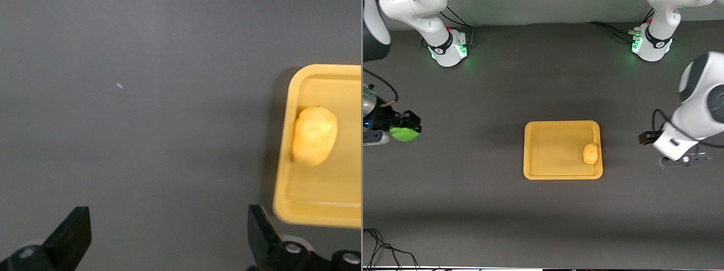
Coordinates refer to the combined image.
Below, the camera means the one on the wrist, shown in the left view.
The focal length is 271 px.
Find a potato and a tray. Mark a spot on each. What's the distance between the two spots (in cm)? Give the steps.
Potato: at (315, 135), depth ≈ 38.8 cm
Tray: at (352, 212), depth ≈ 45.4 cm
Difference in the image plane ≈ 16.5 cm
Depth difference = 45.4 - 38.8 = 6.6 cm
Total distance = √(difference in the image plane² + depth difference²) = √(16.5² + 6.6²) = 17.8 cm
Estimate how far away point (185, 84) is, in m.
0.434
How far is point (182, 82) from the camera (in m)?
0.434
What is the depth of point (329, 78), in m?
0.408
